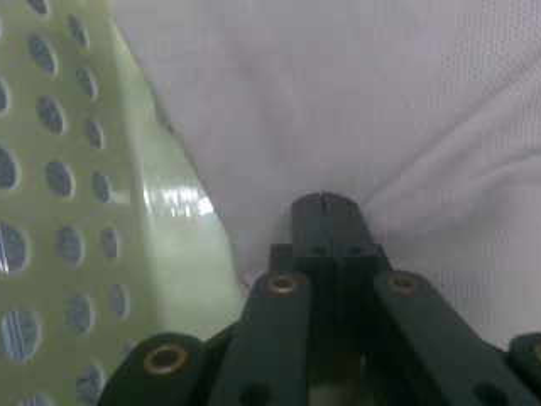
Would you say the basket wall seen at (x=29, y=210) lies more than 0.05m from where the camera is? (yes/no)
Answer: yes
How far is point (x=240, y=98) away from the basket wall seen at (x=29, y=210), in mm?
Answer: 69mm
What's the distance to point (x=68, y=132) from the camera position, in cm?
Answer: 8.9cm
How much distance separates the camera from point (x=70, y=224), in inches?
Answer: 3.3in
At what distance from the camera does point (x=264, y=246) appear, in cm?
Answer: 9.7cm
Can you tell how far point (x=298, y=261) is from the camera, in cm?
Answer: 7.7cm
